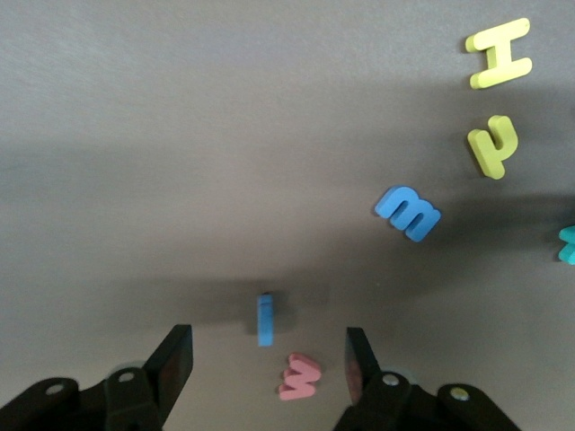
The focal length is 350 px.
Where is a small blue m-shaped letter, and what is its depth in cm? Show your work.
Position in the image: (411, 215)
Opposite edges: (395, 227), (419, 198)
Apparent span = sqrt((419 - 395)^2 + (227 - 198)^2) = 38 px
Actual span ≈ 2.3 cm
Distance = focal length * actual span / apparent span = 350 * 2.3 / 38 = 21.2 cm
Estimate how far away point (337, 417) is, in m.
0.27
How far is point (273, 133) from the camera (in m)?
0.20
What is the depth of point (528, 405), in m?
0.29
